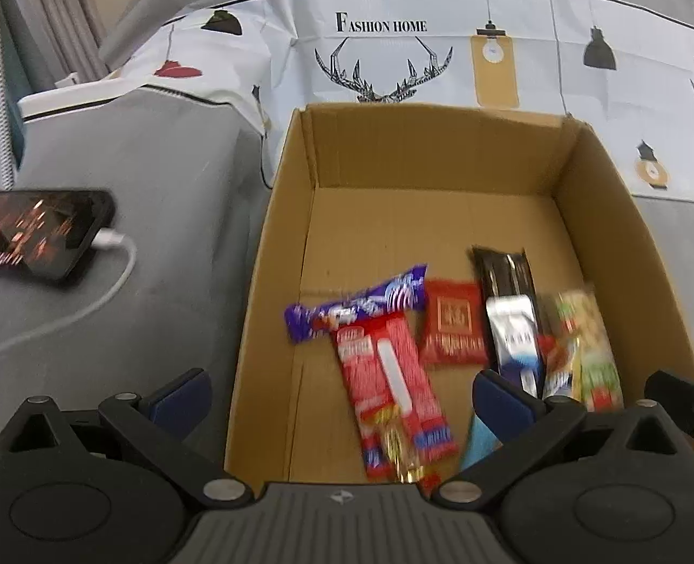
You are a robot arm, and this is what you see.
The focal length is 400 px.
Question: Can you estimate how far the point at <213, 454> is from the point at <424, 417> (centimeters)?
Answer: Around 15.2 centimeters

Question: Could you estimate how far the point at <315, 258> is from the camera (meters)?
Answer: Around 0.361 meters

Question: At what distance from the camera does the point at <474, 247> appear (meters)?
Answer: Around 0.350 meters

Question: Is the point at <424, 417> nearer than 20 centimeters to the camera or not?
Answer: No

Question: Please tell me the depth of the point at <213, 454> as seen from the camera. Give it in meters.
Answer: Around 0.257 meters

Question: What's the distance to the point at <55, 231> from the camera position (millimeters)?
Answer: Around 214 millimeters

